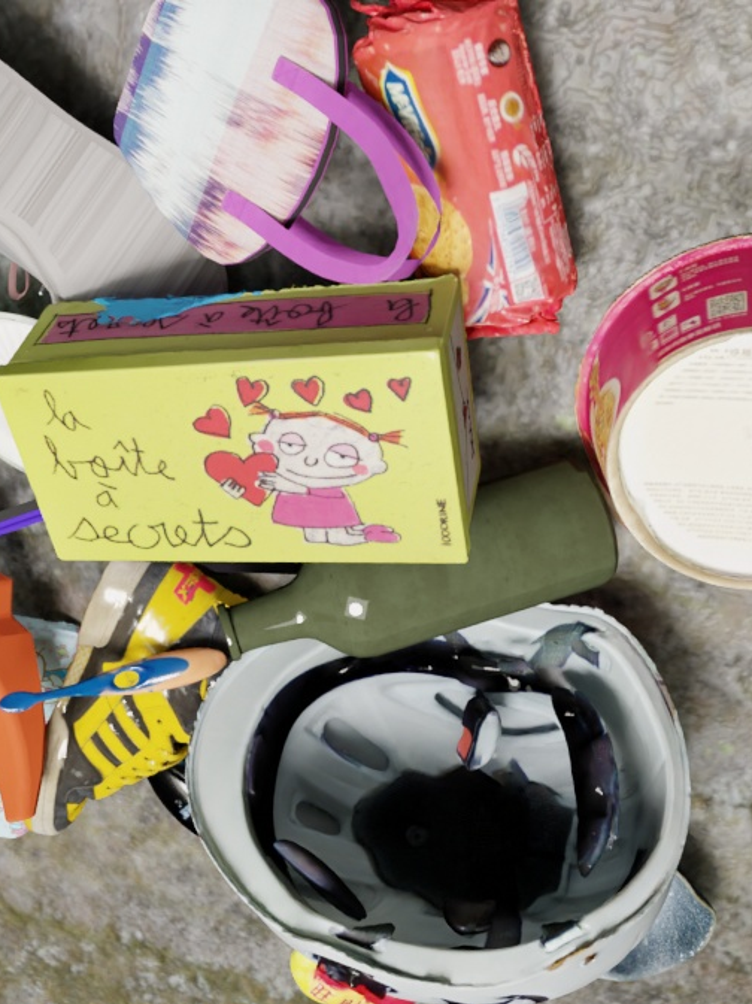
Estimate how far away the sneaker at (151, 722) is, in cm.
88.2
